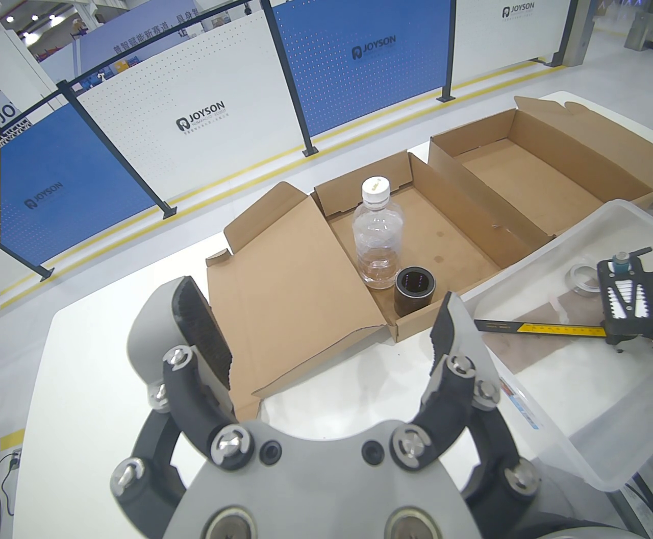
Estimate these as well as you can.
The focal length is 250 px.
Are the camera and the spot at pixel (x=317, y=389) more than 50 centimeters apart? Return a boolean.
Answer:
False
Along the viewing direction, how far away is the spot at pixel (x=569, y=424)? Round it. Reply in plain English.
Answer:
It's 25 centimeters away.
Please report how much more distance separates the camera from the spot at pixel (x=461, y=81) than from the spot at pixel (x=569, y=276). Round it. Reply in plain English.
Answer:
189 centimeters behind.
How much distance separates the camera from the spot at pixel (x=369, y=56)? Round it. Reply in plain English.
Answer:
About 189 centimeters from the camera.
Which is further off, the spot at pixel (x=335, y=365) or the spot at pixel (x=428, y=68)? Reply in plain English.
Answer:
The spot at pixel (x=428, y=68) is the more distant one.
